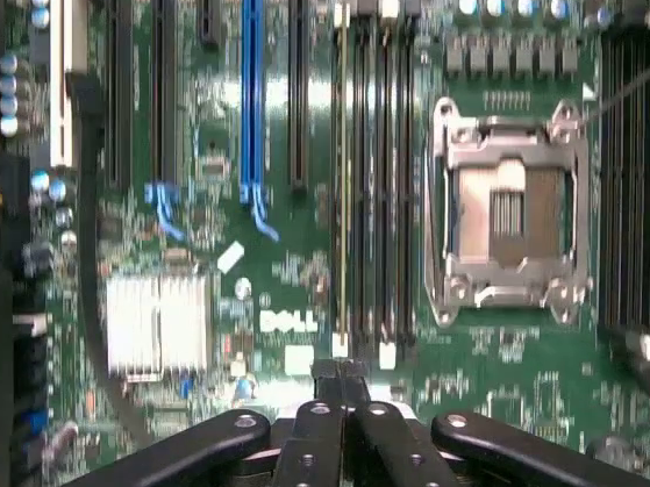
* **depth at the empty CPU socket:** 21.1 cm
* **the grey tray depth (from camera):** not found
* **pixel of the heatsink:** (155, 322)
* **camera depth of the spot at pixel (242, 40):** 20.1 cm
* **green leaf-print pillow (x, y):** no green leaf-print pillow visible
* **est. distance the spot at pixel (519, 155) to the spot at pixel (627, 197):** 5.7 cm
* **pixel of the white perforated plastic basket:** can't see any white perforated plastic basket
